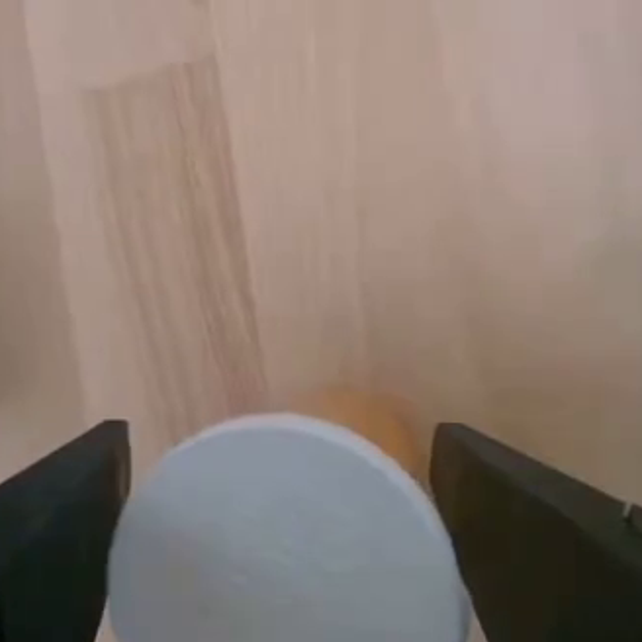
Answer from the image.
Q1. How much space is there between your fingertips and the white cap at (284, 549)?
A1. 3.5 centimeters

